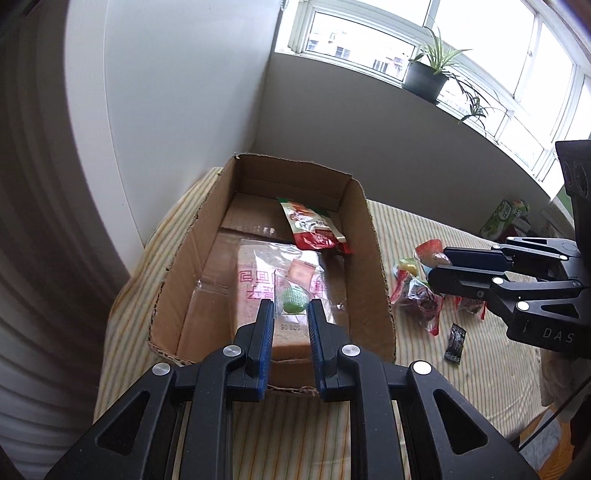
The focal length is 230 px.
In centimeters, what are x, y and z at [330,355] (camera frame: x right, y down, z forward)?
(1.3, 4.1, 7.6)

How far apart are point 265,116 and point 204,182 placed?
46.1 cm

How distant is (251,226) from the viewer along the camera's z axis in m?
0.277

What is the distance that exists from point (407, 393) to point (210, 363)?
0.229 feet

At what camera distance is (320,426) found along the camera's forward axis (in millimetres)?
146

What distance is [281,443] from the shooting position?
5.15 inches

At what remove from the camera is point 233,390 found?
0.210 ft

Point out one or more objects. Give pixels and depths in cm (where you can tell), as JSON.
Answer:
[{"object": "green carton", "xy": [503, 217]}, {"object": "small green candy", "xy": [294, 300], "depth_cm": 16.7}]

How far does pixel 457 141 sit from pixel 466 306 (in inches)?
26.99

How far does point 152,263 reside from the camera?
20.6 centimetres

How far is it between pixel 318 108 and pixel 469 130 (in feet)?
1.809

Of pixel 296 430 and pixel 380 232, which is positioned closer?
pixel 296 430

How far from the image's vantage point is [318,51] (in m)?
1.050

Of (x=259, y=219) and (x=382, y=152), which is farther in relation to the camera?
(x=382, y=152)

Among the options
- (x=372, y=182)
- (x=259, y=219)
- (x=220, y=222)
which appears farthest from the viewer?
(x=372, y=182)

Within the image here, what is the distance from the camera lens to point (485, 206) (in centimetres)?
79.9

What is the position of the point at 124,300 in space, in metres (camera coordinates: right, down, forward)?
(-0.161, 0.056, 0.171)

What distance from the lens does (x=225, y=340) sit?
17.9cm
